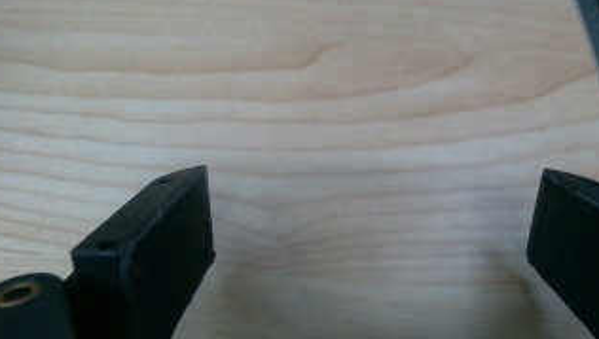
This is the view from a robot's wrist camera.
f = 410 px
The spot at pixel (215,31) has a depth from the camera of 16cm.
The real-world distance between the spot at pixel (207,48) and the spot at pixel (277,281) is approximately 9cm.
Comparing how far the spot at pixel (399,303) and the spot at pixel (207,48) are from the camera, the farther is the spot at pixel (207,48).
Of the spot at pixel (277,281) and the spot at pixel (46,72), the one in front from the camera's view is the spot at pixel (277,281).
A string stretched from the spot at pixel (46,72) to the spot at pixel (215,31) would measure 6cm.
